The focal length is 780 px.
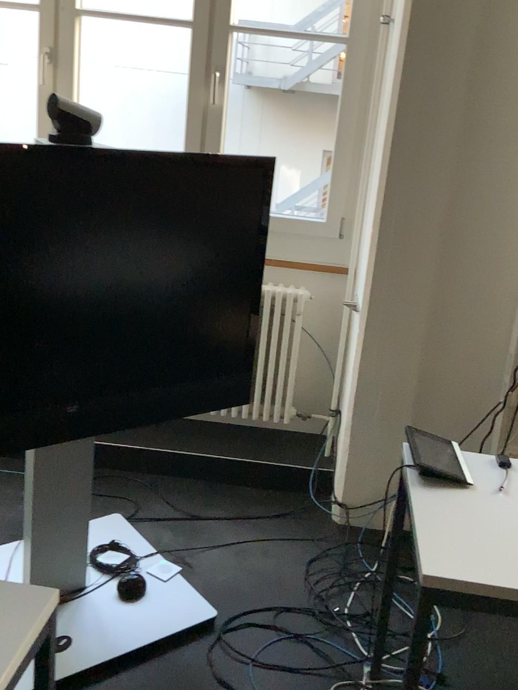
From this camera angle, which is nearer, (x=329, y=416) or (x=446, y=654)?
(x=446, y=654)

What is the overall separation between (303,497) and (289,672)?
992 mm

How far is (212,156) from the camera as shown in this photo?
2344 millimetres

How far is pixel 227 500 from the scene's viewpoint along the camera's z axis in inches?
124

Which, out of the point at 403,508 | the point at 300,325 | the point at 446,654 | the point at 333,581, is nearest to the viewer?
the point at 403,508

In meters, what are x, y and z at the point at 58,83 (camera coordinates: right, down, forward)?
(-0.83, -1.08, 3.17)

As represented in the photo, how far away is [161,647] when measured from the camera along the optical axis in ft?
7.58

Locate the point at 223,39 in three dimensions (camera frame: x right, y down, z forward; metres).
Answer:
(-0.14, -1.22, 3.05)

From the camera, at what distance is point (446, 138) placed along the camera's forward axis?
258 cm

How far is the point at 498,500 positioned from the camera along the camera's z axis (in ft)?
6.00

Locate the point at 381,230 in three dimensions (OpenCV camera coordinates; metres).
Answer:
(0.43, -0.40, 2.70)

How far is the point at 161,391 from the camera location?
242 centimetres

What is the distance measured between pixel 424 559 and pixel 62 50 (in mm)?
2506

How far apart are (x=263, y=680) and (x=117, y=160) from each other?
1501mm

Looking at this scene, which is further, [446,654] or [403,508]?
[446,654]

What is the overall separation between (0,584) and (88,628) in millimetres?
1026

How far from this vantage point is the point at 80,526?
7.95 feet

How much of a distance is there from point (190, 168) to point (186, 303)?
0.41 m

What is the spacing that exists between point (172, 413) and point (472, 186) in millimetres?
1277

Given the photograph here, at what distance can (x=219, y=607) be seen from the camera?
8.31ft

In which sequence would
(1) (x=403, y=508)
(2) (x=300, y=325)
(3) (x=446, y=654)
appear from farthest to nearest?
1. (2) (x=300, y=325)
2. (3) (x=446, y=654)
3. (1) (x=403, y=508)

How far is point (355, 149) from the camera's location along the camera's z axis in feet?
10.2
